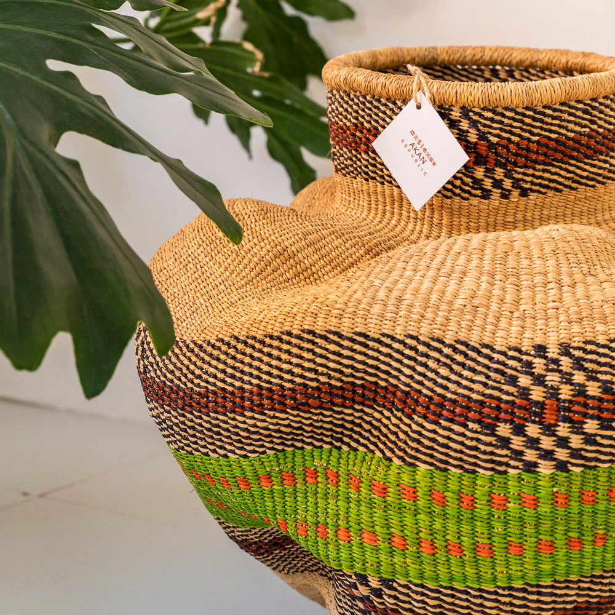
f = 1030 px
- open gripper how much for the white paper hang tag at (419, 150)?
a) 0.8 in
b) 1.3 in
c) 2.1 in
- c
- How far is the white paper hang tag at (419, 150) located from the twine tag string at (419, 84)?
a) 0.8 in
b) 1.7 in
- b
